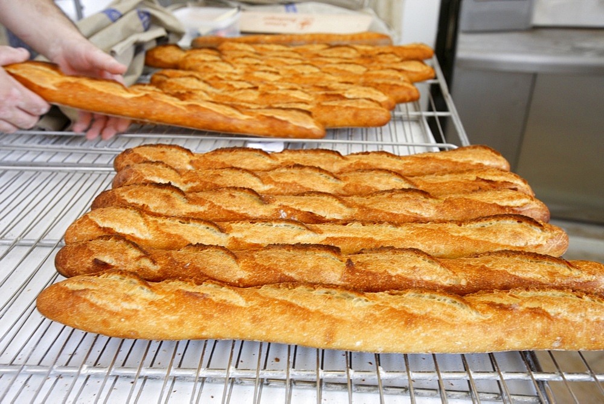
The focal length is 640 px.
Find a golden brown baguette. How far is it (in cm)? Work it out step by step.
Location: (325, 232)
Opposite edges: (68, 228), (565, 239)
Span in the image = sqrt((565 - 68)^2 + (239 - 228)^2) = 497 px
Physical span ≈ 54.0 cm
Depth = focal length * physical span / span in the image = 640 * 54.0 / 497 = 69.5 cm
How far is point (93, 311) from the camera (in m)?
0.61
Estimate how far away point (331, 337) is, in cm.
60.9
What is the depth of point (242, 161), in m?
0.82
